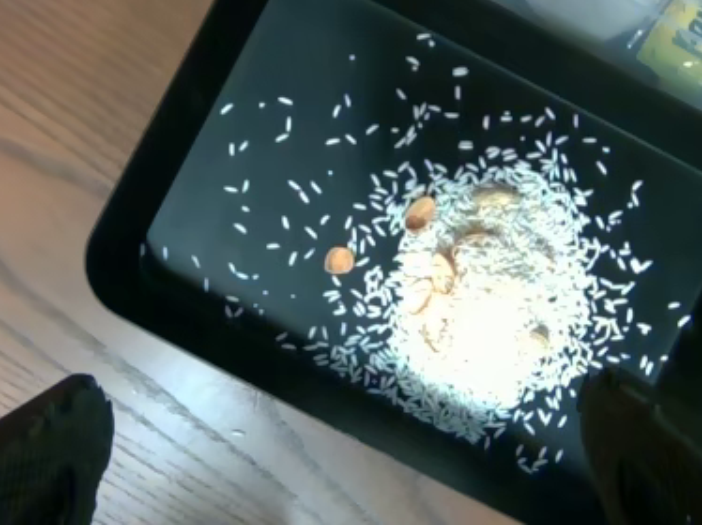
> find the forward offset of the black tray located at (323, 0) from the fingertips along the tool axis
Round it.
The black tray located at (323, 0): 23 centimetres.
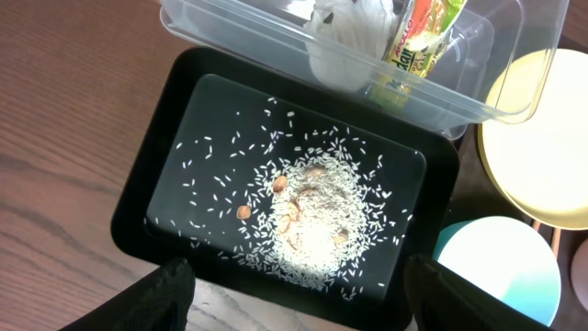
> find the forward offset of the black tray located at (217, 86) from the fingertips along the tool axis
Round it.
The black tray located at (217, 86): 23 centimetres.
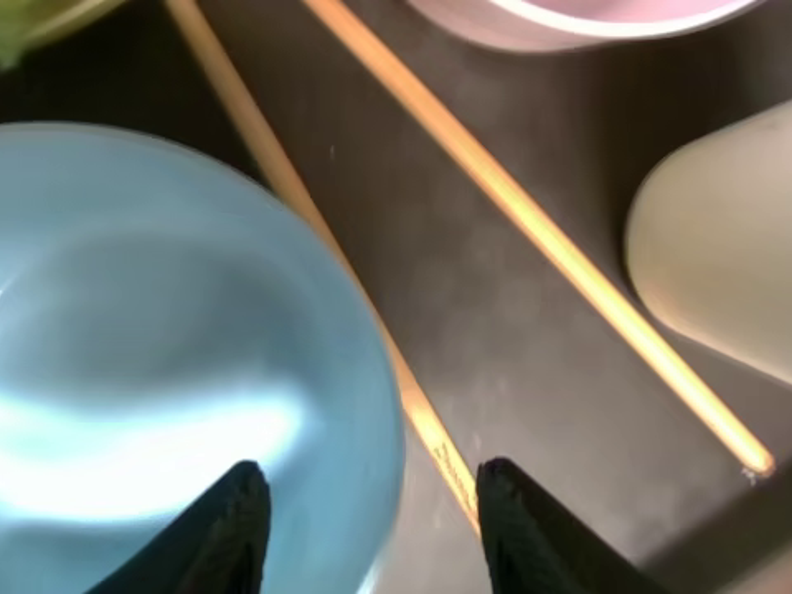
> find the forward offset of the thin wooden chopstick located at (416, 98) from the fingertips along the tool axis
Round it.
The thin wooden chopstick located at (416, 98): 8 centimetres.
